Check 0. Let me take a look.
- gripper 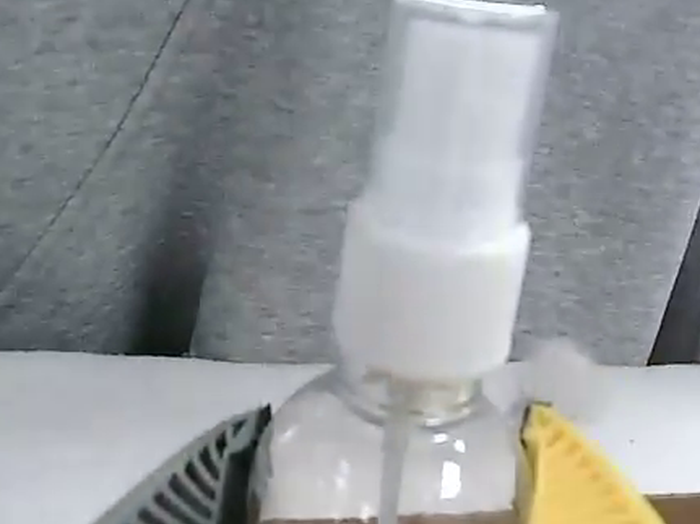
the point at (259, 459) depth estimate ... 10.2 centimetres
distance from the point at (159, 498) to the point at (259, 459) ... 1.5 centimetres
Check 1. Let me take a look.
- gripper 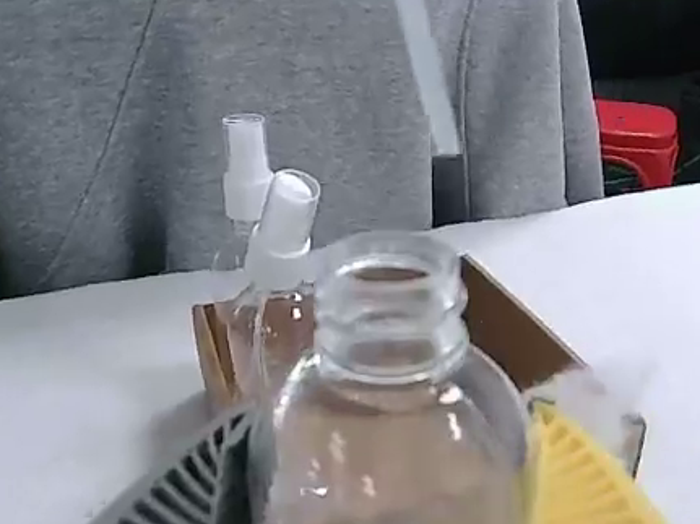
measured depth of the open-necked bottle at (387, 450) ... 11.8 centimetres
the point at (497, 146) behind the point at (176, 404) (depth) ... 17.4 centimetres
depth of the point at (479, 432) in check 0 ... 9.4 centimetres
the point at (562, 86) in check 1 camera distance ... 54.2 centimetres
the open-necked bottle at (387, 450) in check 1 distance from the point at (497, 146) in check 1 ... 45.2 centimetres
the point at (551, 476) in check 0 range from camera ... 9.7 centimetres
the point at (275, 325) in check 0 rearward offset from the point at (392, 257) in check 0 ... 21.9 centimetres
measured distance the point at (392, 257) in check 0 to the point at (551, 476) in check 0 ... 3.8 centimetres
